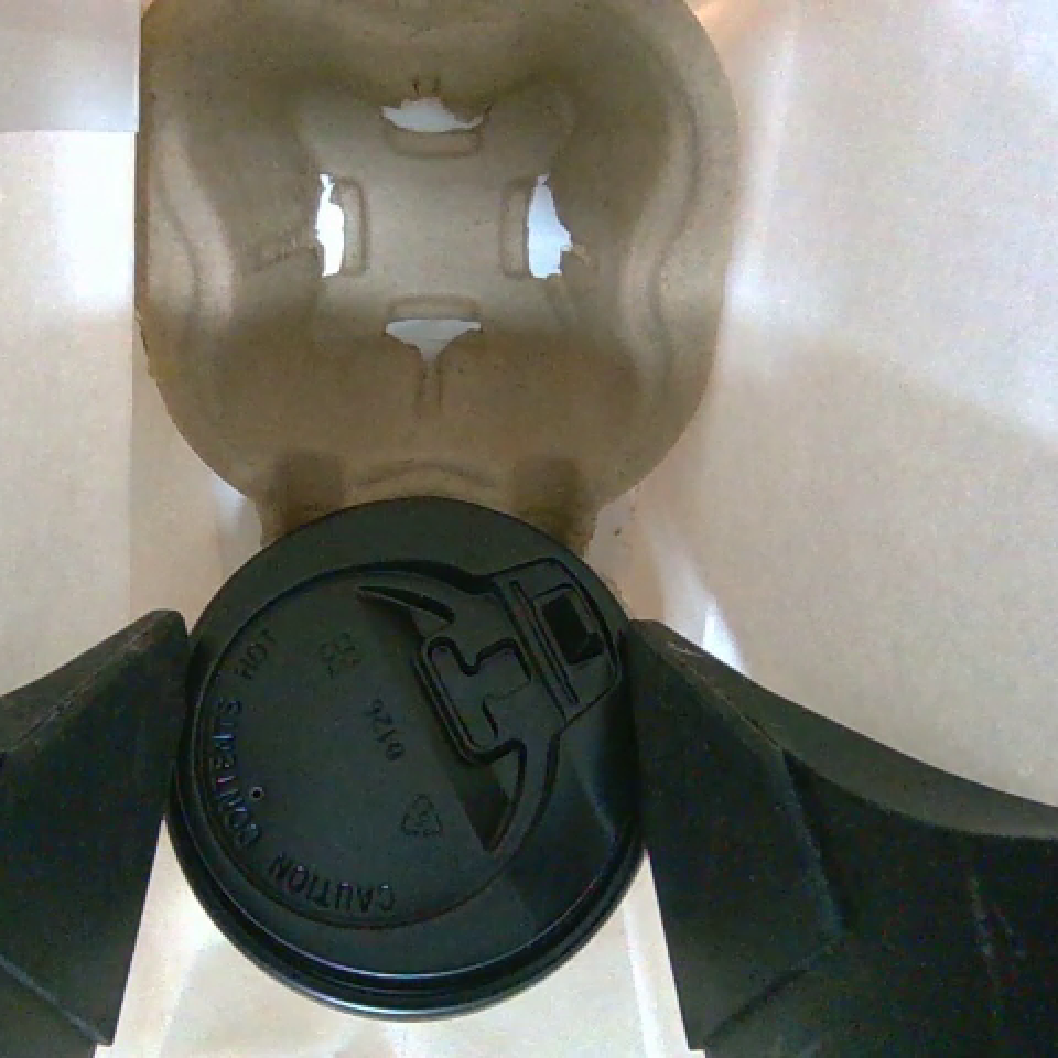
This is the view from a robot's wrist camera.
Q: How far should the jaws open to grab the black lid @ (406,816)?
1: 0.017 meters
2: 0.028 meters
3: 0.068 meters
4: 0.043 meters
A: 3
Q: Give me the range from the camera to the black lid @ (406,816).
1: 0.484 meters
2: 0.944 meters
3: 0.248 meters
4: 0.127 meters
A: 4
